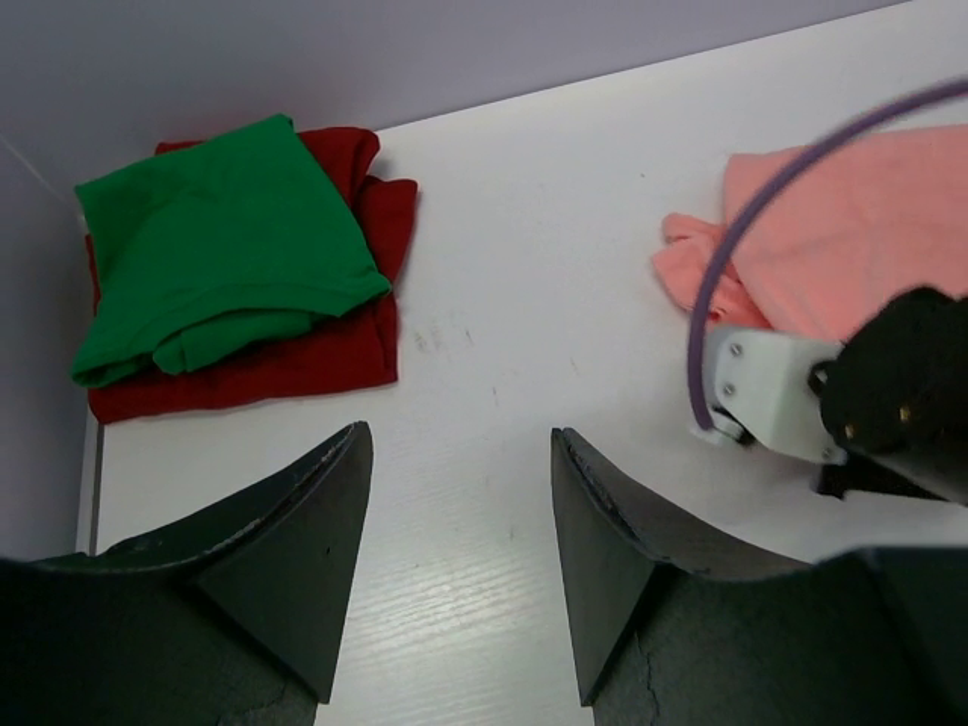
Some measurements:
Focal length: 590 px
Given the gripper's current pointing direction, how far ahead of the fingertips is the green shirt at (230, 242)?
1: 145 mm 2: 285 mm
2
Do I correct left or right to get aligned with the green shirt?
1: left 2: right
1
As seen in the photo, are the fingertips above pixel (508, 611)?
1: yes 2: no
1
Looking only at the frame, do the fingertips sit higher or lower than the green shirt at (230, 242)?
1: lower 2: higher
1
